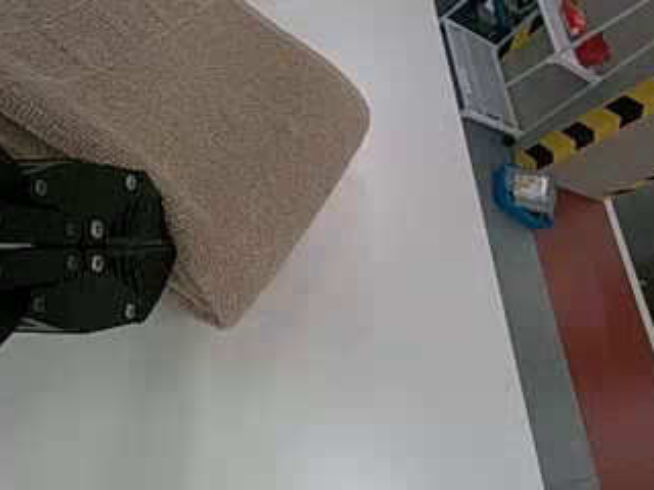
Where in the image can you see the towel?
(242, 154)

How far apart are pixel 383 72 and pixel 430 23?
13.3cm

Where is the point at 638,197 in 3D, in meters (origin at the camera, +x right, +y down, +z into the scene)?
(2.092, -0.323, 2.973)

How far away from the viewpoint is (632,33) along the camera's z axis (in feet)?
5.845

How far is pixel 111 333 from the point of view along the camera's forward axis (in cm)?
21.0

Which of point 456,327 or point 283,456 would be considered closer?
point 283,456

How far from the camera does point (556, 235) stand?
2.151 meters

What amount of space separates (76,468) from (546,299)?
2.033 m

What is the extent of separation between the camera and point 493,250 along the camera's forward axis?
1814mm

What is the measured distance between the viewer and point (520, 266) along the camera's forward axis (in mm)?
1886

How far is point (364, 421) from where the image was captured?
270 mm

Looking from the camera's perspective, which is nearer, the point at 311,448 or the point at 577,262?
the point at 311,448

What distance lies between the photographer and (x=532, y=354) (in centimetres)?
173.2

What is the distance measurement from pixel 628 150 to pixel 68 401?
242.5 cm

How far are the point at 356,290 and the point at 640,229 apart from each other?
3.191m

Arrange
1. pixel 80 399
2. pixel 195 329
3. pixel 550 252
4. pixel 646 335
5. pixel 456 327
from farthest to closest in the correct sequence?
pixel 646 335 > pixel 550 252 > pixel 456 327 > pixel 195 329 > pixel 80 399

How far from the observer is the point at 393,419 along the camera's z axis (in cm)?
28.2

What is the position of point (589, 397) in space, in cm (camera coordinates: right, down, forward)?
(109.8, 63.7, 185.5)
